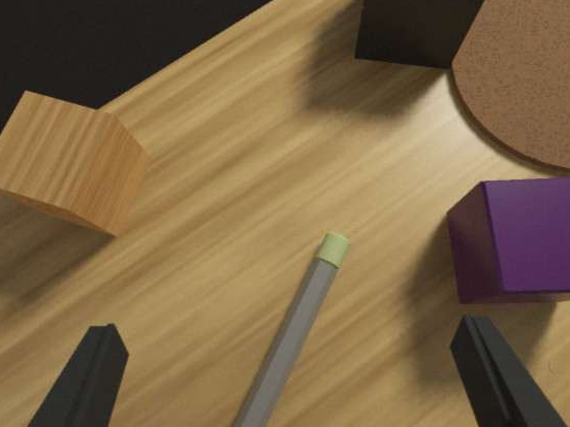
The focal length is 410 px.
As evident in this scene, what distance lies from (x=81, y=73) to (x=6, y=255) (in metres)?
0.529

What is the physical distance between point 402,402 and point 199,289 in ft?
0.290

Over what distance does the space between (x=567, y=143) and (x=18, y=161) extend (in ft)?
0.711

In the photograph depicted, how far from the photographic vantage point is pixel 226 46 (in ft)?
0.670

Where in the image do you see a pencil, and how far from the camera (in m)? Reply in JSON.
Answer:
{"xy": [285, 350], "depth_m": 0.152}

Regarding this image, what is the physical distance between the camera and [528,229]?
0.435ft

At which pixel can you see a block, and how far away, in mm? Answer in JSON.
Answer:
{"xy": [67, 162], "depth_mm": 146}

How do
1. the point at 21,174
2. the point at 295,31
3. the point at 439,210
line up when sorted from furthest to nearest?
the point at 295,31 > the point at 439,210 > the point at 21,174

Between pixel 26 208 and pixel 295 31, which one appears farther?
pixel 295 31

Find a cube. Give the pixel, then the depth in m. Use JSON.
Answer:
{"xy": [530, 240], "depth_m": 0.132}

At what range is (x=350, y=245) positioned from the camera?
17.2cm

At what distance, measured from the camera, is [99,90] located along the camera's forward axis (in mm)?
664

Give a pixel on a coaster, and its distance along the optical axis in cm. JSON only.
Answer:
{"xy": [540, 71], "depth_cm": 18.7}

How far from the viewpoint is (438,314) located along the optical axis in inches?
6.39

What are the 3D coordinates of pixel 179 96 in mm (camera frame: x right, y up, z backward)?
(-51, 56, -197)

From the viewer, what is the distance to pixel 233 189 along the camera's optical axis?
7.15 inches

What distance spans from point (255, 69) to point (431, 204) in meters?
0.103

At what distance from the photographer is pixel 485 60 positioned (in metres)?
0.190

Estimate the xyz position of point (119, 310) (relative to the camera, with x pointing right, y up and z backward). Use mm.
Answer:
(-68, -40, -168)

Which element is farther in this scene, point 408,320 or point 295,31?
point 295,31

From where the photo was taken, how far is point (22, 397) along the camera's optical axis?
0.160 meters
